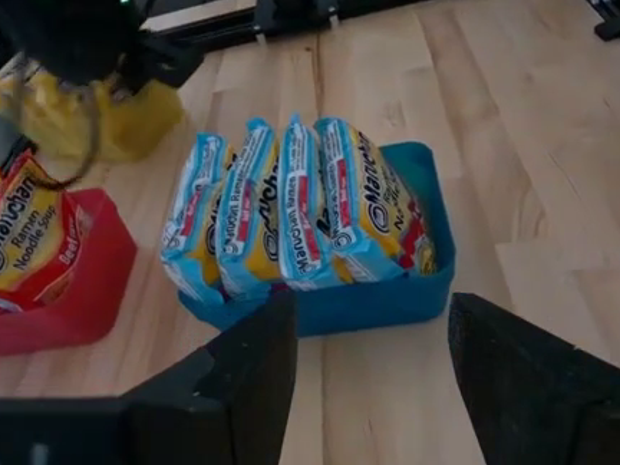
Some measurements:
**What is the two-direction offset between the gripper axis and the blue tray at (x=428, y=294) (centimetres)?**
Right 4.8 centimetres, down 8.4 centimetres

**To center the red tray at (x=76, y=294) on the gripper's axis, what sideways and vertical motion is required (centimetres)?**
Left 21.5 centimetres, down 11.2 centimetres

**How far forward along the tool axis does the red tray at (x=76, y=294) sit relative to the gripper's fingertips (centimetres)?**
Approximately 22.5 centimetres

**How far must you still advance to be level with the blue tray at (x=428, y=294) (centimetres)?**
Approximately 17.4 centimetres

